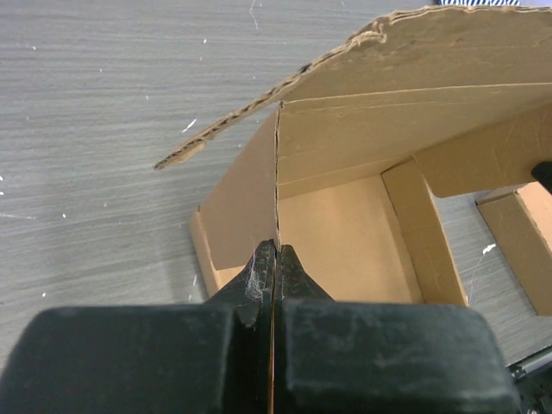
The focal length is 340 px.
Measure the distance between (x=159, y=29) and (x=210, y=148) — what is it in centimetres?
16.5

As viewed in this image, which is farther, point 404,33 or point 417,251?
point 417,251

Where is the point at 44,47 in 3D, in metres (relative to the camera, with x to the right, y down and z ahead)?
(-0.247, -0.171, 0.355)

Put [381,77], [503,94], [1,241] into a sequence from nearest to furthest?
[381,77] → [503,94] → [1,241]

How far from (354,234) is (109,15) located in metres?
0.386

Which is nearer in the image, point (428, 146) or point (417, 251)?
point (428, 146)

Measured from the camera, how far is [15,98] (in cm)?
33.2

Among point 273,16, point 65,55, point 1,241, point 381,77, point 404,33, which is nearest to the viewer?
point 404,33

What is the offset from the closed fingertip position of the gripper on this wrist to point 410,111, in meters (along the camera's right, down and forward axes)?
(0.081, -0.074, 0.047)

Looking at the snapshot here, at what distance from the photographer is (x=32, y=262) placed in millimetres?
299

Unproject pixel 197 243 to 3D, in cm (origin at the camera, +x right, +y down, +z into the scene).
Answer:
(-7.7, 3.4, 33.0)

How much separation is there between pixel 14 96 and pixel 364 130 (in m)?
0.344

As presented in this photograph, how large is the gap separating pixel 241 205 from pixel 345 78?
91 mm

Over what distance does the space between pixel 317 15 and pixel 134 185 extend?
373mm

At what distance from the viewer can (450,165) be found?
0.333m

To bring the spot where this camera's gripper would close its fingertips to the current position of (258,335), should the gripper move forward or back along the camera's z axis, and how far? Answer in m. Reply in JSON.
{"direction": "back", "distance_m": 0.102}

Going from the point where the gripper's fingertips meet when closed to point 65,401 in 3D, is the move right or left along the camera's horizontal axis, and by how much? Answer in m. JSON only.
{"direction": "left", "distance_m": 0.016}

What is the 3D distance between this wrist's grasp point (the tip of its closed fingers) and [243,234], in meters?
0.053

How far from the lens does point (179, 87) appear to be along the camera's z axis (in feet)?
1.294

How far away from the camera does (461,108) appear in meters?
0.214

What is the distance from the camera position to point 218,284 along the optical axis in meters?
0.313

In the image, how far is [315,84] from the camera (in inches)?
5.07

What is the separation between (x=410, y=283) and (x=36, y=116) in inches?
17.85

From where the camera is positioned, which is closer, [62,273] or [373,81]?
[373,81]

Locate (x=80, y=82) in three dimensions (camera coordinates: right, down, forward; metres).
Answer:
(-0.209, -0.135, 0.357)

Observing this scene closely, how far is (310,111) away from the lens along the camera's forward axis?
0.504 feet

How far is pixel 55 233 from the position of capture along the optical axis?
1.021ft
